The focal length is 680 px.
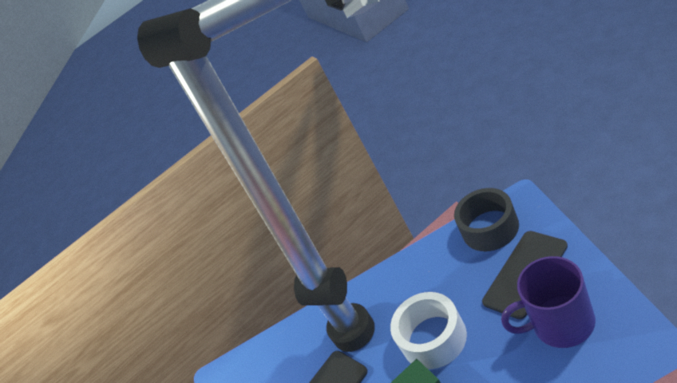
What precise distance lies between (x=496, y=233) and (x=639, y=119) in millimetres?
1418

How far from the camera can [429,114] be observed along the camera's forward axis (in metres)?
2.702

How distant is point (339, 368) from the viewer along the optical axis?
3.414ft

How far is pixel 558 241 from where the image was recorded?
103.3 cm

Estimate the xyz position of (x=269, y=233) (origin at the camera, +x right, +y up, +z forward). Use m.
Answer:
(-0.145, -0.088, 1.432)

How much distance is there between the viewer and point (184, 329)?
141.8 cm

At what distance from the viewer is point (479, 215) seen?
1.144 m

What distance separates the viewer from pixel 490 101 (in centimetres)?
260.2

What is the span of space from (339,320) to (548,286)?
308 millimetres

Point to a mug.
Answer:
(552, 291)

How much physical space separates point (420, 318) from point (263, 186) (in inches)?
13.52

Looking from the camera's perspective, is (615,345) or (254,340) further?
(254,340)

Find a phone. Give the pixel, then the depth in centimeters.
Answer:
[514,266], 103.5 centimeters

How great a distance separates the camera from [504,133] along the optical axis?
244.8 centimetres

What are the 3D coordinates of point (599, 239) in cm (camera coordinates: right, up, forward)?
(75.8, -14.0, 197.8)

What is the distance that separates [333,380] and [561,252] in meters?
0.392

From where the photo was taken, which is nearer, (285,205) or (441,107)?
(285,205)

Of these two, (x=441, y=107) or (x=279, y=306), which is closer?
(x=279, y=306)

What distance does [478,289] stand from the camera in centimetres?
104.4
